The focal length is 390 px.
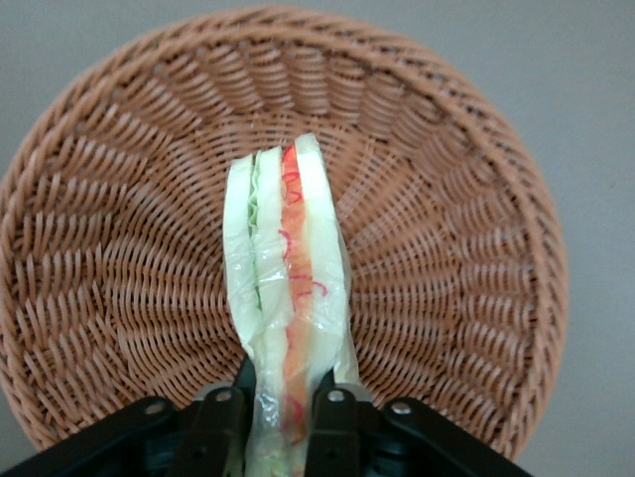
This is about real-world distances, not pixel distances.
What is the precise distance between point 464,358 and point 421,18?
203mm

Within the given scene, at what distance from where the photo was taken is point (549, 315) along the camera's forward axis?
0.19m

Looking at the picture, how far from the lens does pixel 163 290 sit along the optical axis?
23.4cm

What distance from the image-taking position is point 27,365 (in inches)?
8.09

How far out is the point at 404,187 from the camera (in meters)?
0.23

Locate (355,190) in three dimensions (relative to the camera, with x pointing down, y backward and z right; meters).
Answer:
(-0.031, -0.224, 0.021)

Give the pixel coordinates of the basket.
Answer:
(120, 249)

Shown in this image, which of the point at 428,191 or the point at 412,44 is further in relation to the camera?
the point at 428,191

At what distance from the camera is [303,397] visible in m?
0.13

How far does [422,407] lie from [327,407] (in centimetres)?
2.7

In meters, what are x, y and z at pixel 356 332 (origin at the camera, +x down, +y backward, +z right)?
(0.054, -0.237, 0.022)

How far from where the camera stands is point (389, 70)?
6.95 inches

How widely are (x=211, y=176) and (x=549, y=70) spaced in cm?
21.1

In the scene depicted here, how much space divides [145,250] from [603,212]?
0.933ft

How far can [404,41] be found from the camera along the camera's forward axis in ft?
0.57

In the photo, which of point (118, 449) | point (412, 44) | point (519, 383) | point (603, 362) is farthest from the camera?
point (603, 362)

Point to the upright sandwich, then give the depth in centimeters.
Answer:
(286, 288), 14.4 centimeters

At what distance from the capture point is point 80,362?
0.741 feet

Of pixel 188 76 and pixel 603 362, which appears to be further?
pixel 603 362
